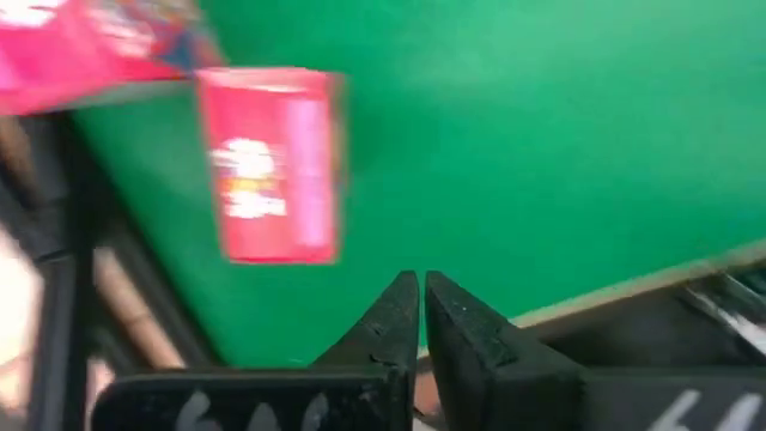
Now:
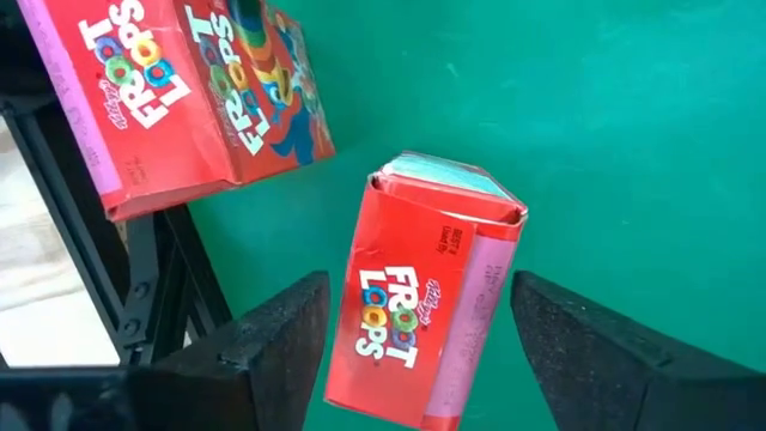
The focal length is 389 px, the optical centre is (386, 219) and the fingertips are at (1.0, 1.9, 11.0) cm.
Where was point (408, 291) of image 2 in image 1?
[264, 160]
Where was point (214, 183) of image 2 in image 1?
[104, 84]
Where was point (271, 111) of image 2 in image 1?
[151, 27]
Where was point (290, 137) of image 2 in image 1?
[176, 51]
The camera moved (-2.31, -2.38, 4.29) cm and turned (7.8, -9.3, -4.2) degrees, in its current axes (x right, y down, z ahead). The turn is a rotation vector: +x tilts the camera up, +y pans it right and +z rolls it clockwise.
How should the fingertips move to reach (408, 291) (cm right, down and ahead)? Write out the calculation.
Match in image 1: (264, 160)
Lens distortion: small
With the camera's turn undone = (264, 160) rotated by (-7.8, 9.3, 4.2) degrees = (334, 209)
Parallax in y = 209 - 291 = -82 px
Pixels from centre = 209 - 219 = -10 px
Depth = (focal length * move down - pixels from centre * move ahead) / parallax = (389 * (-2.38) - (-10) * 4.29) / (-82) = (-925.82 - (-42.9)) / (-82) = -882.92 / (-82) = 10.8 cm
Right of the camera = (x - centre x) * depth / focal length = (408 - 386) * 10.8 / 389 = 0.6 cm
Down from the camera = (y - centre y) * depth / focal length = (291 - 219) * 10.8 / 389 = 2.0 cm
From the fingertips = (right, down, depth) - fingertips = (0.6, 2.0, 10.8) - (1.0, 1.9, 11.0) = (-0.4, 0.1, -0.2) cm
Would the fingertips close on that exact spot? yes
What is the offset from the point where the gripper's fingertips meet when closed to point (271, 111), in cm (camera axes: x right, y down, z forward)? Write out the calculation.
Match in image 1: (151, 27)
Lens distortion: small, but the shift is too small to rely on once the turn is undone
Estimated depth ≈ 14.3 cm
Right of the camera = (x - centre x) * depth / focal length = (271 - 386) * 14.3 / 389 = -4.2 cm
Down from the camera = (y - centre y) * depth / focal length = (111 - 219) * 14.3 / 389 = -4.0 cm
From the fingertips = (right, down, depth) - fingertips = (-4.2, -4.0, 14.3) - (1.0, 1.9, 11.0) = (-5.2, -5.9, 3.3) cm
Would the fingertips close on that exact spot? no
